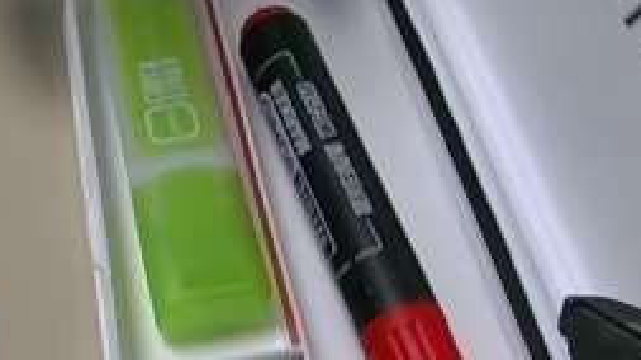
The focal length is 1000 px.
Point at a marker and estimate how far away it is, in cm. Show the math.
Position in the image: (406, 340)
Edges: (326, 258), (398, 226)
Size in the image = √((398 − 326)² + (258 − 226)²) = 79 px
Actual size ≈ 1.6 cm
Distance from the camera = focal length × actual size ÷ size in the image = 1000 × 1.6 ÷ 79 = 20.3 cm
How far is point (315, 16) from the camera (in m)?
0.258
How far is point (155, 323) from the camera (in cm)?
20.9
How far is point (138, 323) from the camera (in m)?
0.211
